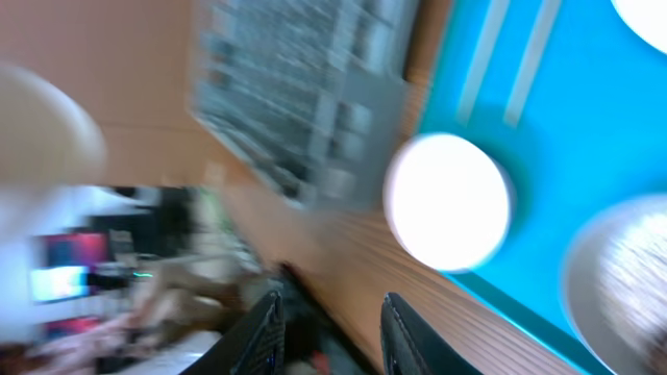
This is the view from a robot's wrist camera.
Please compute the straight-line distance between the spot at <138, 94> and the spot at <359, 275>. Give it in cm. Return JSON. Answer: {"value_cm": 62.3}
please estimate depth for the spot at <231, 26>
Give it in cm. Return JSON. Answer: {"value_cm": 69.6}
The spot at <359, 275> and the spot at <395, 76>: which of them is farther from the lens? Return JSON. Answer: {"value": "spot at <359, 275>"}
